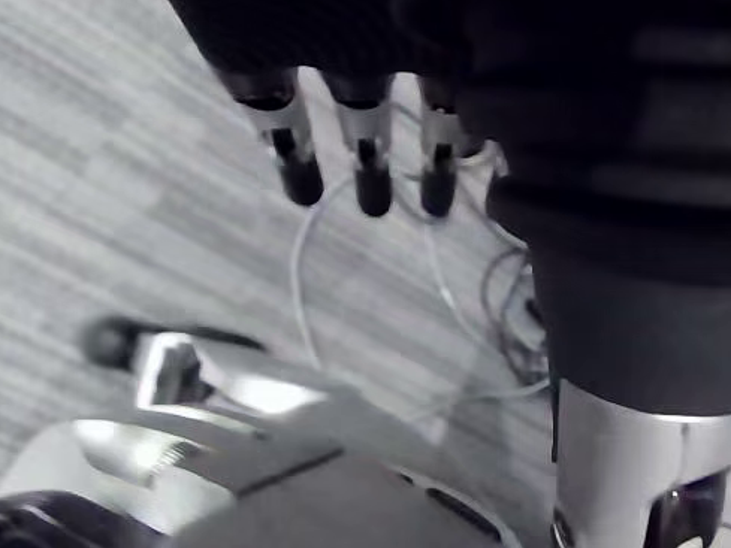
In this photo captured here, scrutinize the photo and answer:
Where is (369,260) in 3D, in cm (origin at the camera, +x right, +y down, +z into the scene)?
(0.9, -1.8, 67.2)

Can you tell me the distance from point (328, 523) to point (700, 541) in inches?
3.16

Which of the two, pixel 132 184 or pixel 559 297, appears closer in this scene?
pixel 559 297

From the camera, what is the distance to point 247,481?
12.2cm

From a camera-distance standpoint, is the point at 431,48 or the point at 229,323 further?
the point at 229,323

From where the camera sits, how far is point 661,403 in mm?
56

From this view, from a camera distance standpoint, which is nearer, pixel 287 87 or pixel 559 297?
pixel 559 297

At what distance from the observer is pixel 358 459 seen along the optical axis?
0.144 meters

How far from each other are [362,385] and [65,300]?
14.31 inches

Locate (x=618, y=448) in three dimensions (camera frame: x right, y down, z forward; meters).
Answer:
(0.038, 0.027, 0.064)

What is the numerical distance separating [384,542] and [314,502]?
21 millimetres

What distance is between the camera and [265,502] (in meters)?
0.113

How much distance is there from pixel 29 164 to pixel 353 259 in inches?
15.22

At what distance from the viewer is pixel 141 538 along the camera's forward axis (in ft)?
0.373

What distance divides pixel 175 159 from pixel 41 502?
0.558 m

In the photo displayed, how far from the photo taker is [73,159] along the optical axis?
580 mm

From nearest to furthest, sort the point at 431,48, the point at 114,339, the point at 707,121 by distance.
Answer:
the point at 707,121 → the point at 431,48 → the point at 114,339

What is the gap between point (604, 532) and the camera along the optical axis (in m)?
0.076

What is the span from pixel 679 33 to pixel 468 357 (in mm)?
685

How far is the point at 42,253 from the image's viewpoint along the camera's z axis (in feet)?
1.811

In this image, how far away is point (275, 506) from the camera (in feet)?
0.369

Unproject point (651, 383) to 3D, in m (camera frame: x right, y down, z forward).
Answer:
(0.038, 0.014, 0.055)

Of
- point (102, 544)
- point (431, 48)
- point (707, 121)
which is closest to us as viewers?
point (707, 121)
